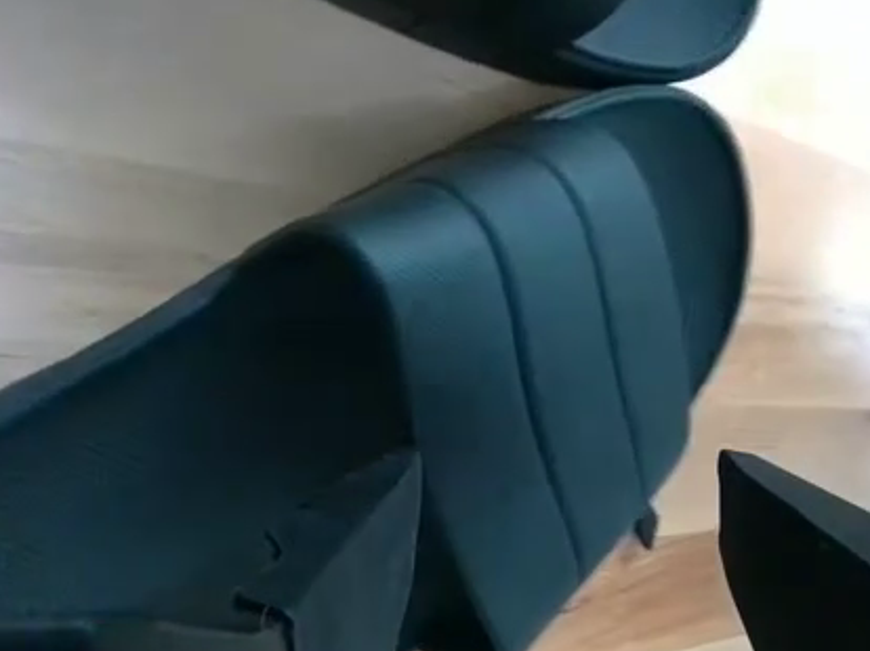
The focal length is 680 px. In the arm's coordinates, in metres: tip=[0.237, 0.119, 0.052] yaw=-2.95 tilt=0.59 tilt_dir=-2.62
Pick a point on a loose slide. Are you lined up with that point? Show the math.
Loose slide: pixel (534, 360)
Where the gripper would land: (522, 456)
Gap right in the image ≈ 0.002 m
Gap up in the image ≈ 0.017 m
Image right, in the arm's axes = (cos(yaw), sin(yaw)) = (cos(-2.95), sin(-2.95)) = (-0.982, -0.190)
Image up, in the arm's axes = (-sin(yaw), cos(yaw)) = (0.190, -0.982)
Move = gap right × image right + gap up × image up = 0.002 × (-0.982, -0.190) + 0.017 × (0.190, -0.982) = (0.001, -0.017) m
Goal = tip + move = (0.237, 0.119) + (0.001, -0.017) = (0.238, 0.102) m
Distance to move = √(0.001² + (-0.017)²) = 0.017 m
Lined up (within 0.02 m)? 0.017 < 0.02, so yes
